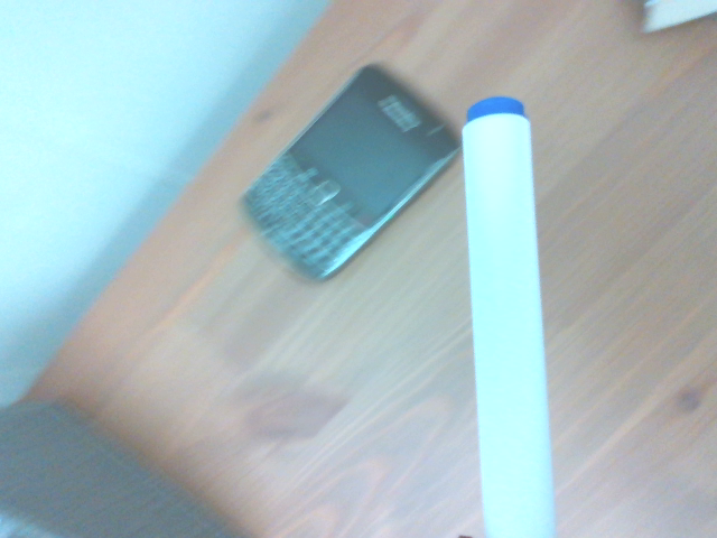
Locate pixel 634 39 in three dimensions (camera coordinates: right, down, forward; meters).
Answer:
(0.108, -0.088, 0.269)

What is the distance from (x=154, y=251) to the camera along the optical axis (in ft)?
1.13

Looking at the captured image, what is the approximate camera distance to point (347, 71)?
0.31 metres

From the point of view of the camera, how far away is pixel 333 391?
31.4cm

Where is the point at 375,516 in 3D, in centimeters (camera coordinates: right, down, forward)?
(0.7, 11.5, 31.0)

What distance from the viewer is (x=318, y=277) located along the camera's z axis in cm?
30.6

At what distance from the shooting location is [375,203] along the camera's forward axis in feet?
0.97

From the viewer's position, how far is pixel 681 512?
0.27 meters

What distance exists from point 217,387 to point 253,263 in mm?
62

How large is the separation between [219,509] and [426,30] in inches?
9.59

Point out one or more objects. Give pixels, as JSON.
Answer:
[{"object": "marker", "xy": [505, 315]}]

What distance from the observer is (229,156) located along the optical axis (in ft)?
1.09

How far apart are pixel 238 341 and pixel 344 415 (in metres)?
0.06

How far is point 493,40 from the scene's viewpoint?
28.9 centimetres

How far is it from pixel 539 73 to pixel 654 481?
171 mm
